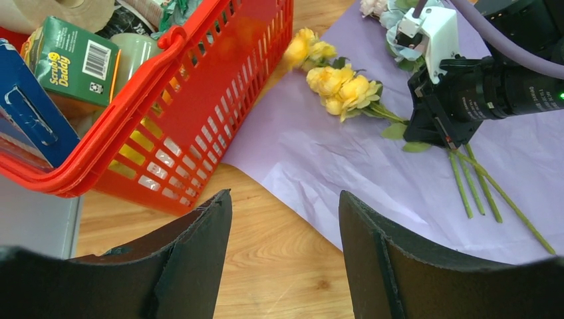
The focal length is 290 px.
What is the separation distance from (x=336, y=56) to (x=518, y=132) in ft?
1.01

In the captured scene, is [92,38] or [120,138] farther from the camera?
[92,38]

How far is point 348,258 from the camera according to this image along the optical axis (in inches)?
4.97

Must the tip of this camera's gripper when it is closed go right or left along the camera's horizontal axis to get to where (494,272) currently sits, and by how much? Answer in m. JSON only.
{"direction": "right", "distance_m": 0.032}

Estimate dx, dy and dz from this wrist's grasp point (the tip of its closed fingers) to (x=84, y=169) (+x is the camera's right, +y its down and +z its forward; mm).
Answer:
(-137, -12, 45)

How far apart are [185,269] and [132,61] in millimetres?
323

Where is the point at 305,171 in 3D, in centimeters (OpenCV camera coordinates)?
(2.6, 1.2, 40.2)

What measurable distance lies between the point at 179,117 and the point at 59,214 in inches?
13.18

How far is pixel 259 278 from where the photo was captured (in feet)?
1.23

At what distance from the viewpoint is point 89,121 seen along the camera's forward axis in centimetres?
33.3

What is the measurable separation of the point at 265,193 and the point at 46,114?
0.868 feet

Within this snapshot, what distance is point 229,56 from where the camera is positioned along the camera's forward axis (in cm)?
34.1

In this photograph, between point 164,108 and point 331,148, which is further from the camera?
point 331,148

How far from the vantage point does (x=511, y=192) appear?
0.39 m

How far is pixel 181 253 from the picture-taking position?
7.7cm

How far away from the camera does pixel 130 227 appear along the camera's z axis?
1.385 feet

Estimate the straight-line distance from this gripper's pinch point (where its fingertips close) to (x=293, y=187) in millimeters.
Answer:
242

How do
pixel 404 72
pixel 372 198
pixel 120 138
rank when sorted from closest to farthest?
1. pixel 120 138
2. pixel 372 198
3. pixel 404 72

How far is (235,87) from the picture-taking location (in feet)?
1.29

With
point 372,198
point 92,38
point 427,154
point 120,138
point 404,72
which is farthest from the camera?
point 404,72

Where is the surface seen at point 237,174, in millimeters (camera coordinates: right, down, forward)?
(-77, 19, 441)

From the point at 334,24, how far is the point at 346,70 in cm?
17.6

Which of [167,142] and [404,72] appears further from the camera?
[404,72]

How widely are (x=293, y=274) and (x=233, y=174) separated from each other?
17.1 centimetres

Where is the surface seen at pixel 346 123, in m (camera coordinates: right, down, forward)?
(0.093, -0.062, 0.456)

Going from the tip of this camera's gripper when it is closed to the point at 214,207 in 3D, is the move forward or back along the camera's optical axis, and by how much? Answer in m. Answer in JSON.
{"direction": "back", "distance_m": 0.036}

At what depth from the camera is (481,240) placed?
36.5 cm
